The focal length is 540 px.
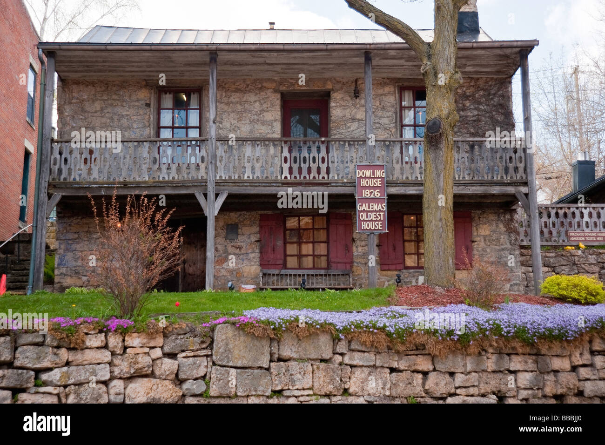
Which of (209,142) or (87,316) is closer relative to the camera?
(87,316)

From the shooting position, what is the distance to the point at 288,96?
1227 cm

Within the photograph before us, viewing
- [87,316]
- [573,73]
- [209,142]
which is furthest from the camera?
[573,73]

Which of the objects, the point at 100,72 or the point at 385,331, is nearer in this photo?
the point at 385,331

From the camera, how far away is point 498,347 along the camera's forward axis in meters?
6.53

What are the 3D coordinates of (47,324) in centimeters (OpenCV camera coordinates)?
(-289, 116, 609)

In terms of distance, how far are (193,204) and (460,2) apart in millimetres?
6496

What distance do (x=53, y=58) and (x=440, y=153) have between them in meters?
7.56

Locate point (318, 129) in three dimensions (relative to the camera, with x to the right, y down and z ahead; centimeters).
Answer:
(36, -216, 1239)

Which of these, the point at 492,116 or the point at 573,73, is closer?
the point at 492,116

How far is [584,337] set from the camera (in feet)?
22.1

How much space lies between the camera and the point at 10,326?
19.7 feet

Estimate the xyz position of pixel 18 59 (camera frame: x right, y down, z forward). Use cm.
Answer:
(-806, -462, 1525)

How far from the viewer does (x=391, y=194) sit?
10.9m

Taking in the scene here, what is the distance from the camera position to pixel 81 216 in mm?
11711

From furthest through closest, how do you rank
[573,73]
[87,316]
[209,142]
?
[573,73] → [209,142] → [87,316]

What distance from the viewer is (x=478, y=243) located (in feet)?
38.4

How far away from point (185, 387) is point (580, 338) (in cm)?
487

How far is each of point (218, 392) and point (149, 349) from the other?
0.94 metres

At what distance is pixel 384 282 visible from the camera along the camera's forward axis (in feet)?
38.0

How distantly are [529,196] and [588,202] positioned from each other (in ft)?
17.5

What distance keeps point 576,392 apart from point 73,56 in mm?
10399

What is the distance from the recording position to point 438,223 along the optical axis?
860 cm
